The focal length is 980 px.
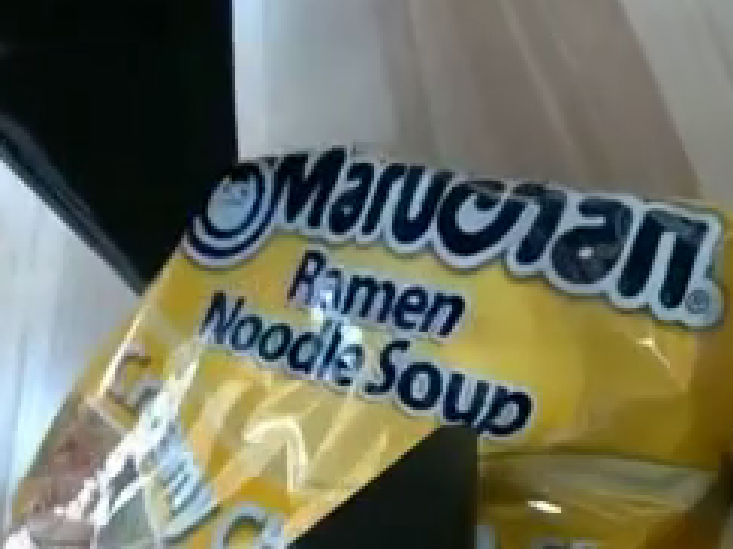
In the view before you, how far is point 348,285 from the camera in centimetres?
13.6

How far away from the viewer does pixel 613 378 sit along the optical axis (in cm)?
10.3

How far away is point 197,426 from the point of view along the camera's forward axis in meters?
0.146

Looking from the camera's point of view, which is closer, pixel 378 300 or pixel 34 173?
pixel 378 300

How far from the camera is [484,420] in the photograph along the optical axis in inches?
4.37

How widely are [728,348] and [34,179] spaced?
12.4cm

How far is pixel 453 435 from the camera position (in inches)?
3.95

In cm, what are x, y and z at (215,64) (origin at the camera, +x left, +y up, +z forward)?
(2.5, 3.6, 17.5)

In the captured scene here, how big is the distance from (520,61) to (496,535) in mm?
108

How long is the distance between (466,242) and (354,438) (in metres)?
0.028

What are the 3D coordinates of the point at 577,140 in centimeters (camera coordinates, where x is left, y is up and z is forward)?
(-3.7, 2.3, 16.7)

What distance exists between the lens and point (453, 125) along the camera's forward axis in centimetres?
19.2

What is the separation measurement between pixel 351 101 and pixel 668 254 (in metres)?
0.127

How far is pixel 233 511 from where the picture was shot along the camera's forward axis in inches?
5.21

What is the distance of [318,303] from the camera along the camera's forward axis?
139 millimetres

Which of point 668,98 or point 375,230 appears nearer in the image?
point 375,230

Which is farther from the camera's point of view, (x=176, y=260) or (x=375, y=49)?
(x=375, y=49)

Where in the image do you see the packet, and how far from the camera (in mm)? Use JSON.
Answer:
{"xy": [469, 327], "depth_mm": 118}
